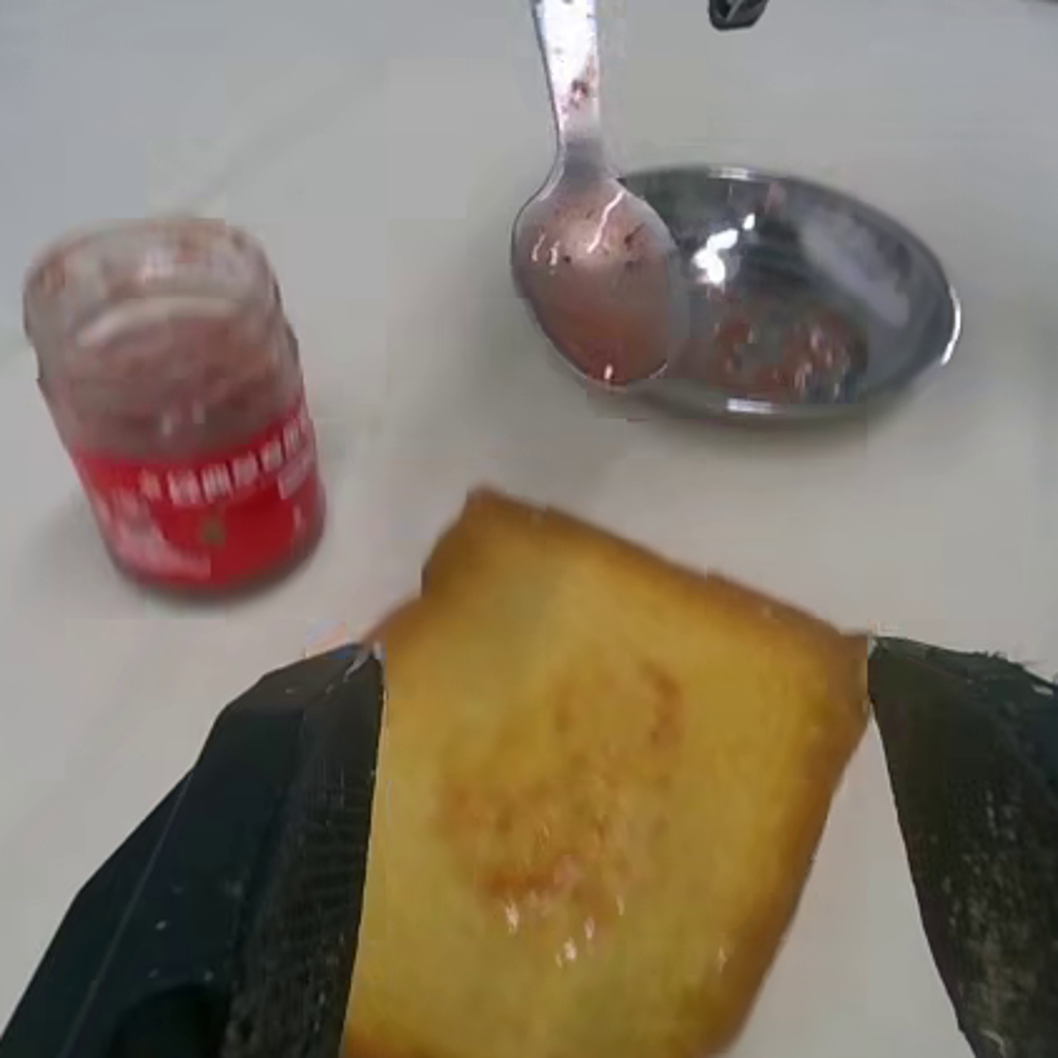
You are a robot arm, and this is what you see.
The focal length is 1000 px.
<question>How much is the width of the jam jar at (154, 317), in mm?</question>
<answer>55 mm</answer>
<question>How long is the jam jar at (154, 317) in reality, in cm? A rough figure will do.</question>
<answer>9 cm</answer>
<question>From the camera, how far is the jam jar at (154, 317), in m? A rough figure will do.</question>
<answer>0.21 m</answer>
